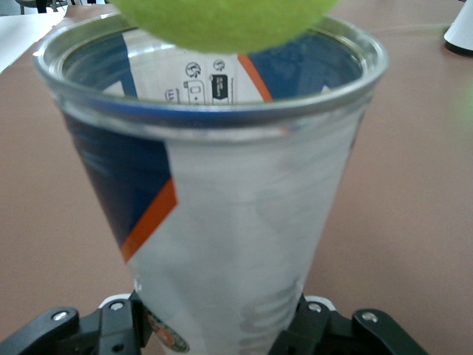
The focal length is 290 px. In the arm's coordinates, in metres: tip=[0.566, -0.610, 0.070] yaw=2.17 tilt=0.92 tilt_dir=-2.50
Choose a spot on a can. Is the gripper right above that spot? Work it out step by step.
Can: at (221, 200)
Going straight down, the gripper lands at: (231, 333)
Error right in the image ≈ 0.013 m (measured parallel to the ground, though from here the point appears left of the landing spot)
Error up in the image ≈ -0.032 m (measured parallel to the ground, though from here the point appears above the landing spot)
Image right, in the arm's axes = (cos(yaw), sin(yaw)) = (cos(2.17), sin(2.17)) = (-0.564, 0.826)
Image up, in the arm's axes = (-sin(yaw), cos(yaw)) = (-0.826, -0.564)
Move = error right * image right + error up * image up = 0.013 * (-0.564, 0.826) + (-0.032) * (-0.826, -0.564) = (0.019, 0.029) m
Goal = tip + move = (0.566, -0.610) + (0.019, 0.029) = (0.585, -0.581) m
Length of the move = sqrt(0.019^2 + 0.029^2) = 0.035 m
Lined up (within 0.02 m)? 0.035 >= 0.02, so no
